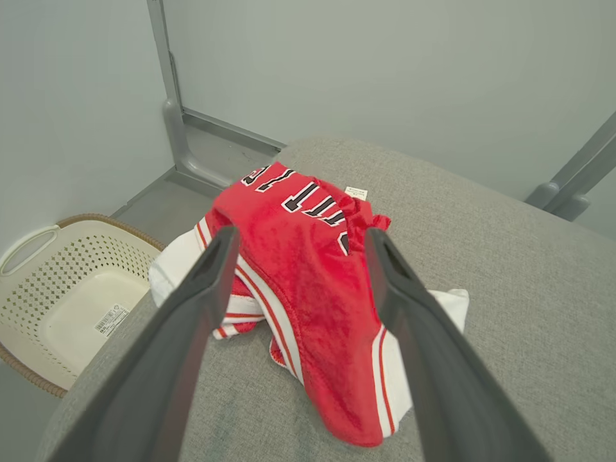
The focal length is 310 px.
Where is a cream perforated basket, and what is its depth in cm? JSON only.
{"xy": [92, 264], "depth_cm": 62.7}
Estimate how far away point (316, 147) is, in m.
0.445
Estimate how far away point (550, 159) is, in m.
0.627
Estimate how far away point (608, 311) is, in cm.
29.9
